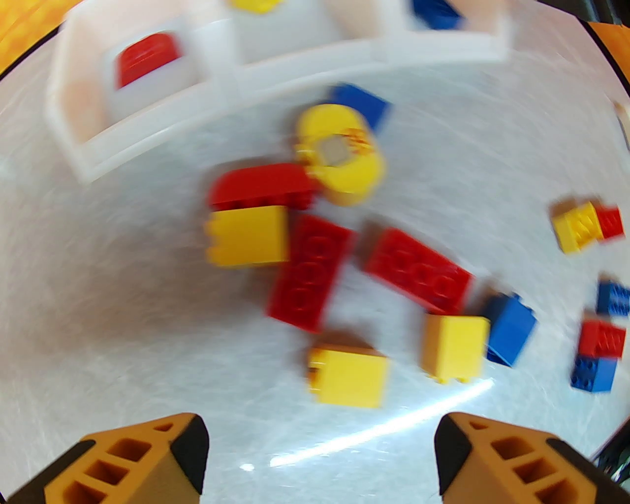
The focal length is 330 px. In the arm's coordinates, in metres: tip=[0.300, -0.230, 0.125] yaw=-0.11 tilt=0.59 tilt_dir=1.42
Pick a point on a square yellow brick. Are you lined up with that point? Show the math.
Square yellow brick: pixel (349, 374)
Spot straight below the gripper: (291, 356)
Gap right in the image ≈ 0.032 m
Gap up in the image ≈ -0.007 m
Image right, in the arm's axes = (cos(yaw), sin(yaw)) = (cos(-0.11), sin(-0.11)) = (0.994, -0.110)
Image up, in the arm's axes = (-sin(yaw), cos(yaw)) = (0.110, 0.994)
Move = gap right × image right + gap up × image up = 0.032 × (0.994, -0.110) + (-0.007) × (0.110, 0.994) = (0.031, -0.010) m
Goal = tip + move = (0.300, -0.230) + (0.031, -0.010) = (0.331, -0.240) m
Distance to move = √(0.031² + (-0.010)²) = 0.033 m
Lined up (within 0.02 m)? 0.033 ≥ 0.02, so no
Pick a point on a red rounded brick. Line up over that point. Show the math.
Red rounded brick: pixel (145, 59)
Spot straight below the gripper: (291, 356)
Gap right in the image ≈ -0.127 m
Gap up in the image ≈ 0.228 m
Image right, in the arm's axes = (cos(yaw), sin(yaw)) = (cos(-0.11), sin(-0.11)) = (0.994, -0.110)
Image up, in the arm's axes = (-sin(yaw), cos(yaw)) = (0.110, 0.994)
Move = gap right × image right + gap up × image up = -0.127 × (0.994, -0.110) + 0.228 × (0.110, 0.994) = (-0.101, 0.241) m
Goal = tip + move = (0.300, -0.230) + (-0.101, 0.241) = (0.199, 0.011) m
Distance to move = √((-0.101)² + 0.241²) = 0.261 m
Lined up already (within 0.02 m)? 0.261 ≥ 0.02, so no
